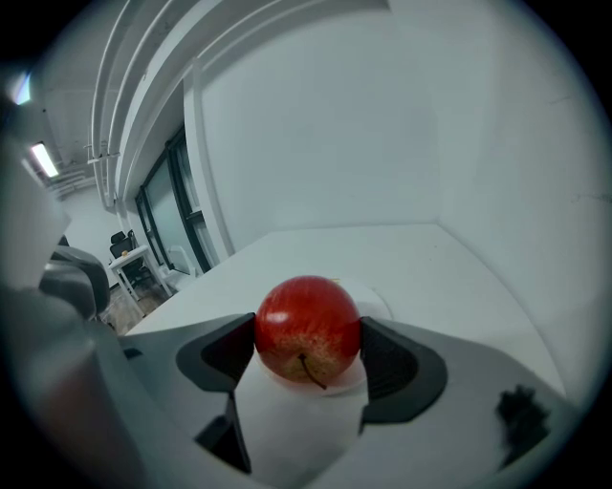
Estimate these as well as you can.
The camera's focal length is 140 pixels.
the apple located at column 307, row 326 distance from viewpoint:
0.067m
camera depth of the white plate located at column 376, row 304:
0.173m
deeper of the spot at pixel column 280, row 193 and the spot at pixel column 302, row 352:
the spot at pixel column 280, row 193
extra depth of the spot at pixel column 204, row 271 over the spot at pixel column 227, row 181:
0.910m
depth reading for the spot at pixel column 340, row 249:
0.339m
the white plate located at column 376, row 304 → the apple located at column 307, row 326 length:
0.145m
